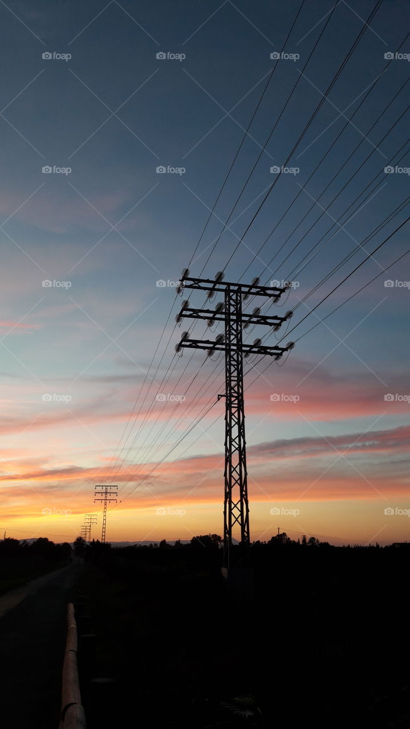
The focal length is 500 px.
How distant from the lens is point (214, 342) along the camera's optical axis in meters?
23.3

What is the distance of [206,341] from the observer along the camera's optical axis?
23266 millimetres

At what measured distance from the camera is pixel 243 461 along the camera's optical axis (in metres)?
20.1

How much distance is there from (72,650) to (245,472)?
12.1m

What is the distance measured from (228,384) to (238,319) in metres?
3.21

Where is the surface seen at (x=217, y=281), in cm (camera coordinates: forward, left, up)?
(2167, -54, 358)

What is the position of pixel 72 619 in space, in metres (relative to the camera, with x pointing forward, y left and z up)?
(13.05, 3.43, -6.64)

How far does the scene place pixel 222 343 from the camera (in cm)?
2325

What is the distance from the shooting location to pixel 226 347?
22.0 metres

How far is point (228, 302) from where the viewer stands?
22.4 m

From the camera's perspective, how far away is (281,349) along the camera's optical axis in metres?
23.9

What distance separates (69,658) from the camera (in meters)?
7.86

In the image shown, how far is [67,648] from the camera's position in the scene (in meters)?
9.13

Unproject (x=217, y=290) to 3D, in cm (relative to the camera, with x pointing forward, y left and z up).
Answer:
(2223, -55, 327)

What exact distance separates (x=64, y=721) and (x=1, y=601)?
22456 millimetres

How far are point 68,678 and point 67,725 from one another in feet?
7.39
